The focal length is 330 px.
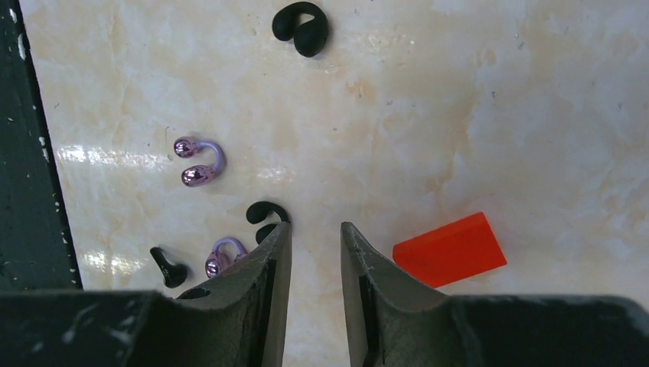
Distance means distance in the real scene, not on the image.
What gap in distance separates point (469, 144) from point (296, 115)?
0.291 feet

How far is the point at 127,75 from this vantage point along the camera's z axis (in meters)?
0.194

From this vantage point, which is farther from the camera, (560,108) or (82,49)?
(82,49)

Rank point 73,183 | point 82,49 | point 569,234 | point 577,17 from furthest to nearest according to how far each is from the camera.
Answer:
point 73,183, point 82,49, point 569,234, point 577,17

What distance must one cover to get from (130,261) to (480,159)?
239mm

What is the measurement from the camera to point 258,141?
0.186 meters

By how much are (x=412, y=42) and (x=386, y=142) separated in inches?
1.91

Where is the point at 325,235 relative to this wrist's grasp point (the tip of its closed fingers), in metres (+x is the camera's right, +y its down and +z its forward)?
(0.004, 0.009, 0.045)

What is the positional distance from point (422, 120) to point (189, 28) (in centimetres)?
13.2

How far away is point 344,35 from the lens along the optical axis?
159mm

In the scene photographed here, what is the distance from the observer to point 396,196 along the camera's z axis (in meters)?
0.177

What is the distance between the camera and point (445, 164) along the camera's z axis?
16.6 centimetres

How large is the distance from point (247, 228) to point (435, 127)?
12.4cm

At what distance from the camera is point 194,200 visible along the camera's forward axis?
0.209 meters

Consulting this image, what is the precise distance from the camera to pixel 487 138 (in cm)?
15.8

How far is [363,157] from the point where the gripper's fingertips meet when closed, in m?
0.050

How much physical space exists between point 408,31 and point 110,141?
0.190 m

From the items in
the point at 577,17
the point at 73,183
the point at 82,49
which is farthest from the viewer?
the point at 73,183

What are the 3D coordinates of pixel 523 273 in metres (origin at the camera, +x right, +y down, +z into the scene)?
(0.105, 0.046, 0.173)

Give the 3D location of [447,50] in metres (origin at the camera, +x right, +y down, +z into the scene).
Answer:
(0.056, -0.062, 0.151)

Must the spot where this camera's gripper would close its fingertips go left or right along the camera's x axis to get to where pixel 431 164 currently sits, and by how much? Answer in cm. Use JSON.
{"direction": "right", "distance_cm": 5.8}

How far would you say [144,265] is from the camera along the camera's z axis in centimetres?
23.6

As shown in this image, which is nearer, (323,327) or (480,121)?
(480,121)

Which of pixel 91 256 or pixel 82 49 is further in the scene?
pixel 91 256

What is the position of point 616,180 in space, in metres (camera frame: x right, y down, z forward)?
(0.134, -0.003, 0.150)

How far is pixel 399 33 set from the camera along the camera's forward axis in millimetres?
153

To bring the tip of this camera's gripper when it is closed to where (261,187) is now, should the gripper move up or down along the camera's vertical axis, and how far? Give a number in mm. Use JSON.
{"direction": "up", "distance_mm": 19}
